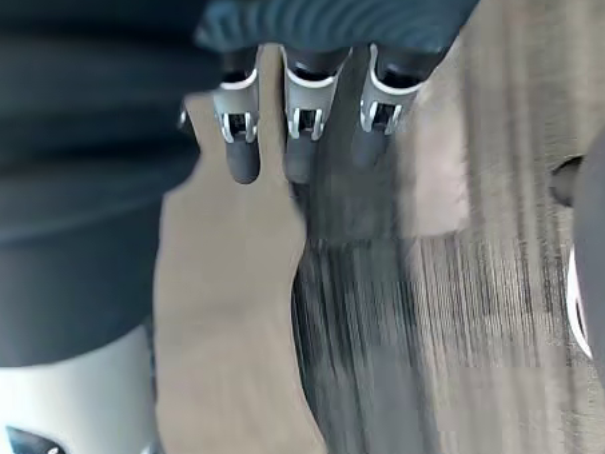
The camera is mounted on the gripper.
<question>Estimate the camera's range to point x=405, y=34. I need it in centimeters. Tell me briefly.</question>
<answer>Point x=405, y=34 appears at a camera distance of 8.3cm.</answer>
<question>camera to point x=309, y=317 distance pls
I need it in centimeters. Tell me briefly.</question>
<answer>Point x=309, y=317 has a depth from the camera of 70.3cm.</answer>
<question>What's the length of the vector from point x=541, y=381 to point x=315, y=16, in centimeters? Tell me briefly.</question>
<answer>The real-world distance between point x=541, y=381 and point x=315, y=16 is approximately 63.7cm.</answer>
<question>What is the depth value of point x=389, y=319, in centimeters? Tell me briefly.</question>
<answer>From the viewpoint of this photo, point x=389, y=319 is 64.0cm away.</answer>
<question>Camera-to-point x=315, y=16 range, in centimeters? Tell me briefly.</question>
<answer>The camera sees point x=315, y=16 at a depth of 7.1cm.</answer>
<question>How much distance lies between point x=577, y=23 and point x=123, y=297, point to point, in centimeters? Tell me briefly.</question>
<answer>The actual distance between point x=577, y=23 and point x=123, y=297 is close to 64.3cm.</answer>
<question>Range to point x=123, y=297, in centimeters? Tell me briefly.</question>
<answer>In camera coordinates, point x=123, y=297 has a depth of 6.2cm.</answer>
